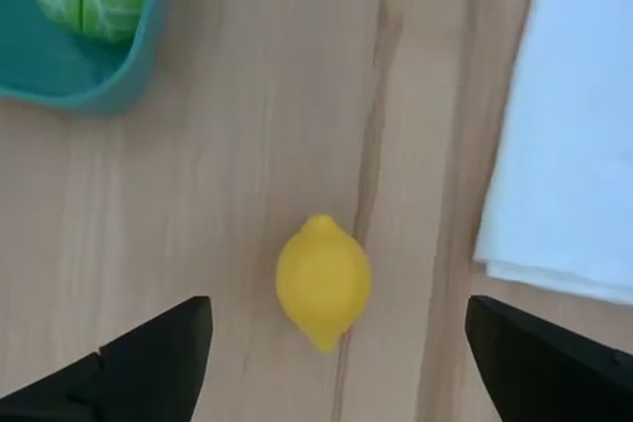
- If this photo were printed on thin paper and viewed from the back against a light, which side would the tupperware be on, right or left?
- Right
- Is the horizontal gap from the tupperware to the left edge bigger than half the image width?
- No
